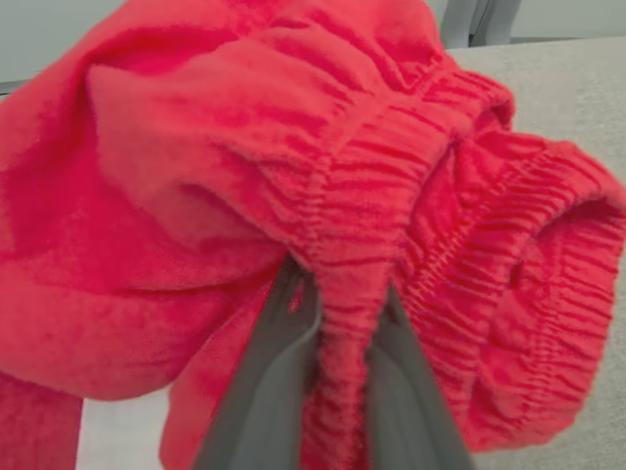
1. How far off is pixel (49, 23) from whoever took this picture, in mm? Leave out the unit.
611
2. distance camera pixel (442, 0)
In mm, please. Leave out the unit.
689
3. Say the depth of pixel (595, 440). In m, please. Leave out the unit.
0.216
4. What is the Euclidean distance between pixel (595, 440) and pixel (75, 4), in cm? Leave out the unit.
68.0
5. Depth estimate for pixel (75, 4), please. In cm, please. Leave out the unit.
59.3
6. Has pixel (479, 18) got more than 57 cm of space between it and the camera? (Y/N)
Y.
